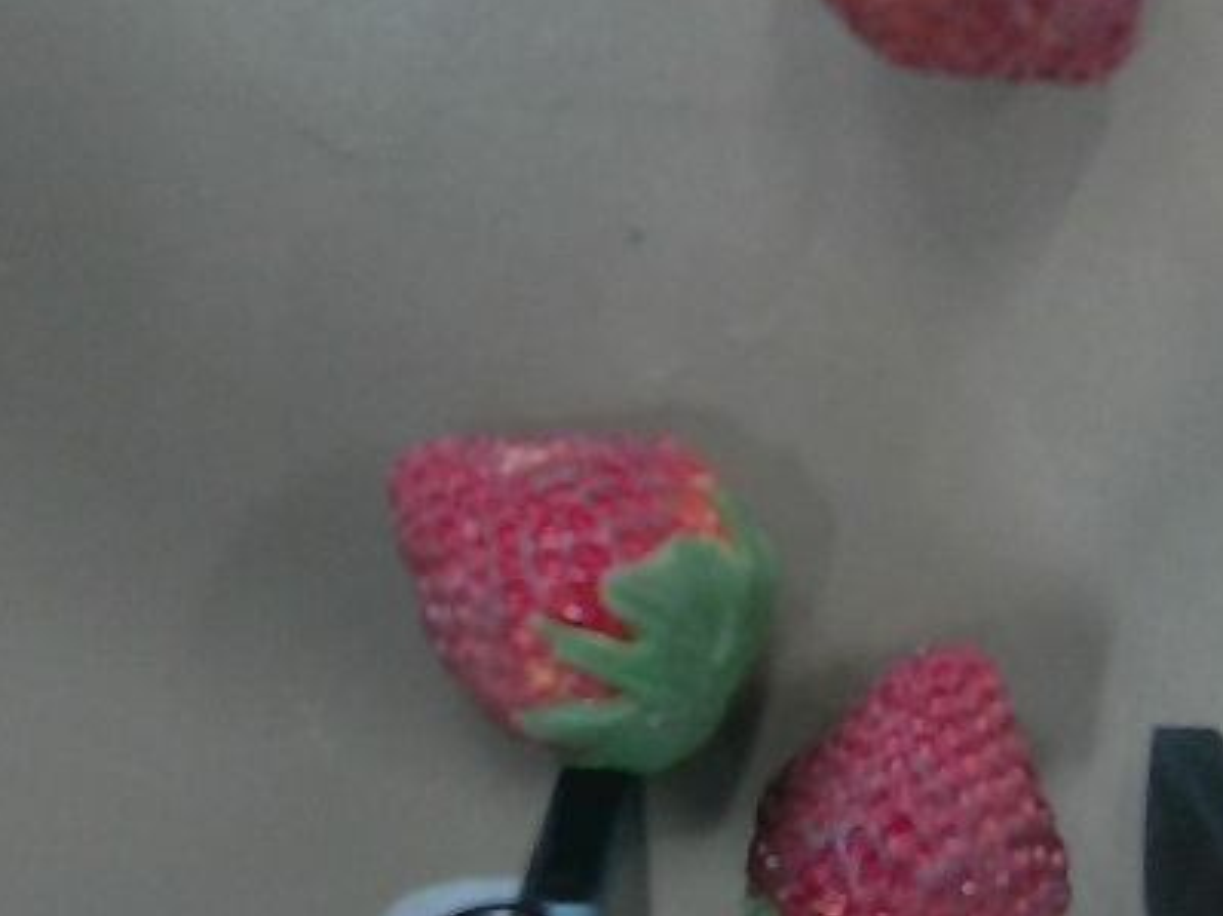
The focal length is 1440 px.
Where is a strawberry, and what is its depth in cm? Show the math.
Position in the image: (596, 586)
Endpoints: (421, 603), (770, 603)
Apparent size = 770 - 421 = 349 px
Real size ≈ 3.2 cm
Depth = focal length * real size / apparent size = 1440 * 3.2 / 349 = 13.2 cm
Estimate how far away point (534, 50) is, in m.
0.134
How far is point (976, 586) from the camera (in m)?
0.152
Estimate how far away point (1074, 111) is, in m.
0.137
